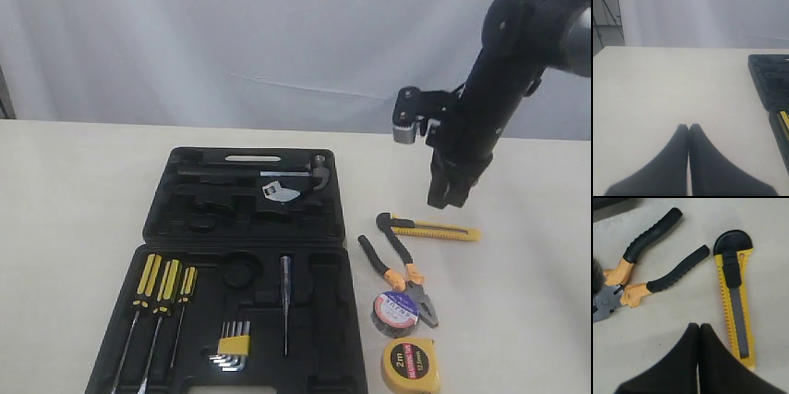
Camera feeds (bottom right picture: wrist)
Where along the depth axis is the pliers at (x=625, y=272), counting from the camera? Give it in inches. Around 7.5 in.
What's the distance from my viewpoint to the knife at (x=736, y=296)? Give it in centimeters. Estimated at 20.1 cm.
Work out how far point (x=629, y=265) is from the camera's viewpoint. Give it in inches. Approximately 7.5 in.
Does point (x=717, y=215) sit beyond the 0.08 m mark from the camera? Yep.
